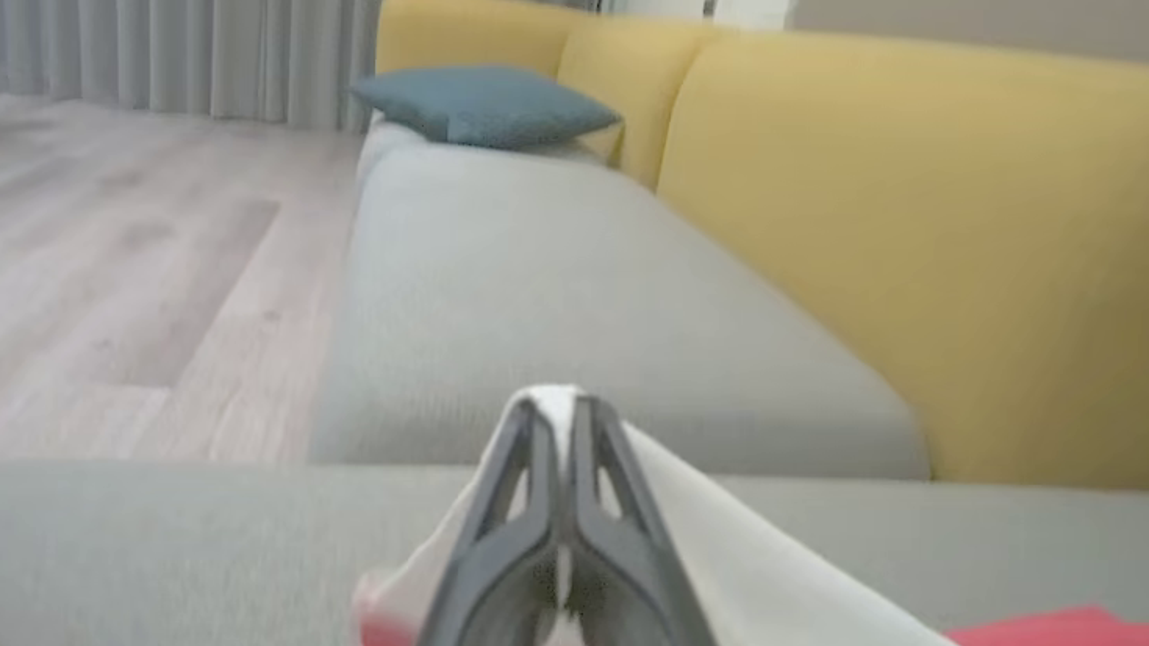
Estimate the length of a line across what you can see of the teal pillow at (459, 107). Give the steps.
Physical span ~ 53.9 cm
Endpoints: (374, 107), (605, 107)
Span in the image = 605 - 374 = 231 px
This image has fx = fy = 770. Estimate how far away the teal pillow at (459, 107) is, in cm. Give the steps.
Depth = focal length * physical span / span in the image = 770 * 53.9 / 231 = 179.7 cm
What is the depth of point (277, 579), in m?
0.34
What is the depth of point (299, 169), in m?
2.74
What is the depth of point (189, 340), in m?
1.38
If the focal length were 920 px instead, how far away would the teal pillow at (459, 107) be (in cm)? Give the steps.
Depth = focal length * physical span / span in the image = 920 * 53.9 / 231 = 214.7 cm
